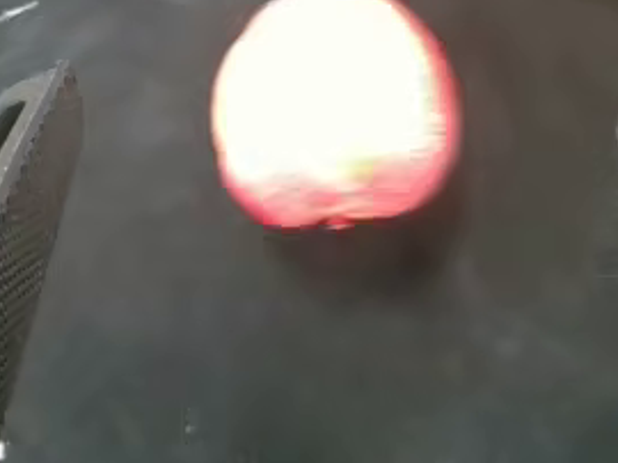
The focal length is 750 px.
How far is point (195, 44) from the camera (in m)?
0.263
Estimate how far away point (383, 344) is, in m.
0.246
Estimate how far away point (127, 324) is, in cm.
25.7
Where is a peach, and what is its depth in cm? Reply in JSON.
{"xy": [333, 106], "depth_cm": 19.2}
